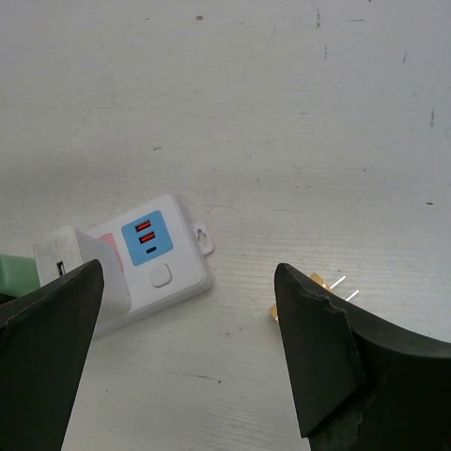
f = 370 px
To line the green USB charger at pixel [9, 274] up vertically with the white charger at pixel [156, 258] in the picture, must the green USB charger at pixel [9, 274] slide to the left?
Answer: no
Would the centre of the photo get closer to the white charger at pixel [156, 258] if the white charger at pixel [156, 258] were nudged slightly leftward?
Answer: no
